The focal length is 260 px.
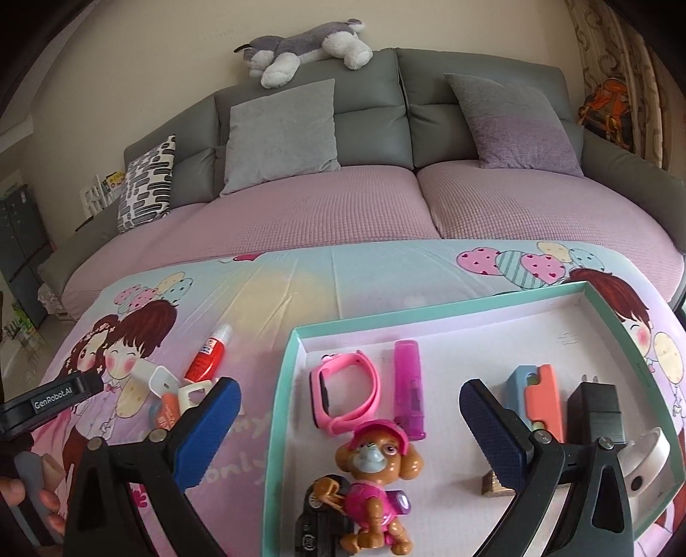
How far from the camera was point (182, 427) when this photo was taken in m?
0.067

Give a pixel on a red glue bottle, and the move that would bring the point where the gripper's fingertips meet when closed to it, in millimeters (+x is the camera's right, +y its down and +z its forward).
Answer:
(206,358), offset (-134, 16, 90)

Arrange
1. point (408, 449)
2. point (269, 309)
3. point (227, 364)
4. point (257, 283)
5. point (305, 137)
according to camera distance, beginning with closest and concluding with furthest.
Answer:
1. point (408, 449)
2. point (227, 364)
3. point (269, 309)
4. point (257, 283)
5. point (305, 137)

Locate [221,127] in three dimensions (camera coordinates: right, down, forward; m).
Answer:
(-0.569, -0.785, 0.890)

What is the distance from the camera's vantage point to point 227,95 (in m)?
0.783

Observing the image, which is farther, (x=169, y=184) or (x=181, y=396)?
(x=169, y=184)

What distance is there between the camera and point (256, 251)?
1.372ft

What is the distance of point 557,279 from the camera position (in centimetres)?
23.0

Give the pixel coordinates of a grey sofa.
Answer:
[386, 107]

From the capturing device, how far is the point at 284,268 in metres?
0.336

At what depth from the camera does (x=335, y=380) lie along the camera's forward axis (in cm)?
19.7

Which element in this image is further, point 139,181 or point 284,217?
point 139,181

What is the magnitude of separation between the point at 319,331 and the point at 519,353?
165 millimetres

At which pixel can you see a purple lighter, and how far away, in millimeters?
(410,386), 173 millimeters

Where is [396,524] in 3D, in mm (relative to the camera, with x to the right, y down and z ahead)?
(25, 115, 99)

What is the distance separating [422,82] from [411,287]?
91.0 cm

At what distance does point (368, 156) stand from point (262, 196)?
0.389 m

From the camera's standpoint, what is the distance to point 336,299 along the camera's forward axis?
0.271m

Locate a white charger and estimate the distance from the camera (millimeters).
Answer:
(157, 377), 188 millimeters

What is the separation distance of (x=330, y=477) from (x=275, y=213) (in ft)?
1.652

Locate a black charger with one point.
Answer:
(596, 411)

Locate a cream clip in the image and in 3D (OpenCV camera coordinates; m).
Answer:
(191, 389), at (-0.129, 0.072, 0.183)

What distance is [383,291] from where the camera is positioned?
268mm
